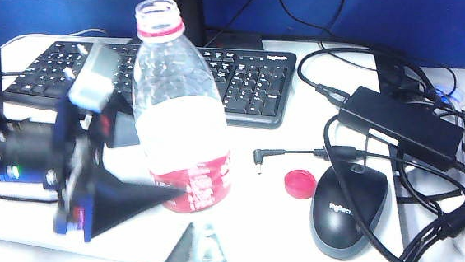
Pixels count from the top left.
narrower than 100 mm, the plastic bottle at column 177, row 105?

Yes.

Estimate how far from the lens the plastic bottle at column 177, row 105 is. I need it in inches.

Approximately 11.2 in.

